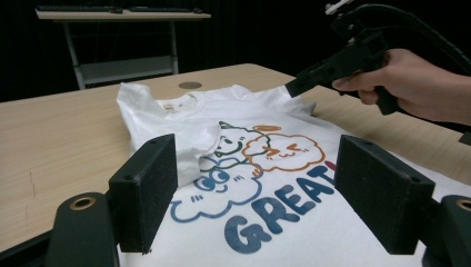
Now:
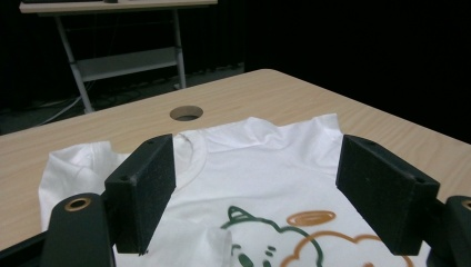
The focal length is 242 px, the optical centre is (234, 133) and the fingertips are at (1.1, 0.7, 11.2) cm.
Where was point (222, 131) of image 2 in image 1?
[215, 92]
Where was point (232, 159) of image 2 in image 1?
[222, 105]
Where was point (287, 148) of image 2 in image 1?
[257, 100]
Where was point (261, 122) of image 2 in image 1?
[241, 88]
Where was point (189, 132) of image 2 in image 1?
[193, 92]
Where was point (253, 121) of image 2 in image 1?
[236, 87]
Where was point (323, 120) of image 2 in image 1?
[283, 89]
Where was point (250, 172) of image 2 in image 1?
[233, 110]
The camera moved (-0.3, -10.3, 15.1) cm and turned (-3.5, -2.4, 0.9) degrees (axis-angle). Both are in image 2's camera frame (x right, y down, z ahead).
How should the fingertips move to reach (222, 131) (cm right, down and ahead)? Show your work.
Match in image 1: (215, 92)
Lens distortion: small
With the camera's turn undone = (215, 92) rotated by (3.5, 2.4, -0.9) degrees = (224, 77)
Shift in y = 77 - 131 = -54 px
Pixels from centre = 77 - 133 = -56 px
Depth = (focal length × move down - pixels from centre × move ahead) / shift = (242 × (-10.3) - (-56) × 15.1) / (-54) = (-2492.6 - (-845.6)) / (-54) = -1647 / (-54) = 30.5 cm
Right of the camera = (x - centre x) × depth / focal length = (222 - 234) × 30.5 / 242 = -1.5 cm
Down from the camera = (y - centre y) × depth / focal length = (131 - 133) × 30.5 / 242 = -0.3 cm
From the fingertips = (right, down, depth) - fingertips = (-1.5, -0.3, 30.5) - (1.1, 0.7, 11.2) = (-2.6, -1.0, 19.3) cm
Would closing now pinch that exact spot? no
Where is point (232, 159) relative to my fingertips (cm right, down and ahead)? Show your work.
Match in image 1: (222, 105)
Lens distortion: small
With the camera's turn undone = (222, 105) rotated by (3.5, 2.4, -0.9) degrees = (232, 90)
Shift in y = 90 - 159 = -69 px
Pixels from centre = 90 - 133 = -43 px
Depth = (focal length × move down - pixels from centre × move ahead) / shift = (242 × (-10.3) - (-43) × 15.1) / (-69) = (-2492.6 - (-649.3)) / (-69) = -1843.3 / (-69) = 26.7 cm
Right of the camera = (x - centre x) × depth / focal length = (232 - 234) × 26.7 / 242 = -0.2 cm
Down from the camera = (y - centre y) × depth / focal length = (159 - 133) × 26.7 / 242 = 2.9 cm
From the fingertips = (right, down, depth) - fingertips = (-0.2, 2.9, 26.7) - (1.1, 0.7, 11.2) = (-1.3, 2.2, 15.5) cm
Would closing now pinch that exact spot? no
